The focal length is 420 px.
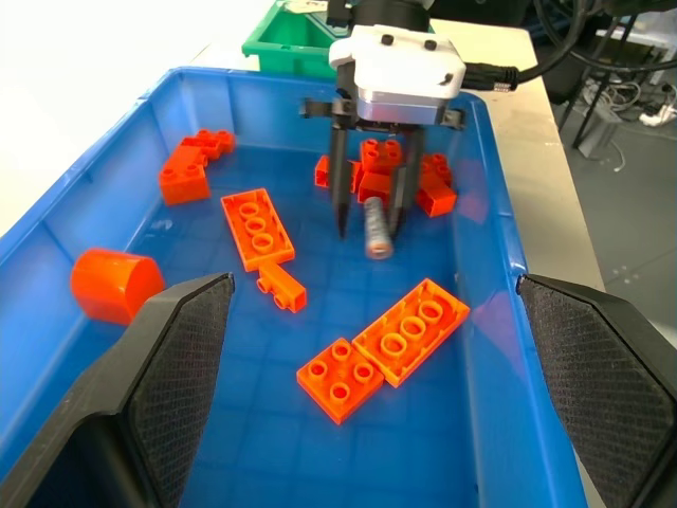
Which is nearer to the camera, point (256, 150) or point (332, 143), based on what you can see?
point (332, 143)

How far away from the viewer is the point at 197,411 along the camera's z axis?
7.5 cm

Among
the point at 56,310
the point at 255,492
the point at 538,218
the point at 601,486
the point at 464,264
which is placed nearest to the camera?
the point at 601,486

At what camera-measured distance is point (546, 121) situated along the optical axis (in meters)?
0.403

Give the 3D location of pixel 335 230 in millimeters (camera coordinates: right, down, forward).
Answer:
(-2, -17, 272)

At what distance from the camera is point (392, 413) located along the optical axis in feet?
0.631

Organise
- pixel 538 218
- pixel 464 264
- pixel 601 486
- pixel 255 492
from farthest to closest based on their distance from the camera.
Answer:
1. pixel 538 218
2. pixel 464 264
3. pixel 255 492
4. pixel 601 486

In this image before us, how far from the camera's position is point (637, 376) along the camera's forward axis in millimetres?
61

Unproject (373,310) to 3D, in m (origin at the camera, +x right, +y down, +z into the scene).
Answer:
(0.019, 0.030, 0.230)

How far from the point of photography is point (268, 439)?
18.3cm

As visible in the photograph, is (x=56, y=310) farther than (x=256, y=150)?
No

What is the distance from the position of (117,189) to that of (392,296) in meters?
0.172

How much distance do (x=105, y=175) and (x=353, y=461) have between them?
7.87 inches

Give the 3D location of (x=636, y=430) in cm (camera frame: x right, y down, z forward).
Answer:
(4.3, 2.5, 6.0)

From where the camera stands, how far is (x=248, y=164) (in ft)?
1.045

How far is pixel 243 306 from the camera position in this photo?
0.755ft

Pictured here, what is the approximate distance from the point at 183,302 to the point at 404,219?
0.198 meters

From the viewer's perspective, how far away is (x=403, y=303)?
21.7 cm

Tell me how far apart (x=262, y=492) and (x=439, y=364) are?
0.100m

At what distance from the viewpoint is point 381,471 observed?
6.94 inches

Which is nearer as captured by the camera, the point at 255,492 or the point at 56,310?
the point at 255,492

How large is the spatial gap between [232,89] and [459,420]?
269 millimetres

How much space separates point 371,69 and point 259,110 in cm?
15.0
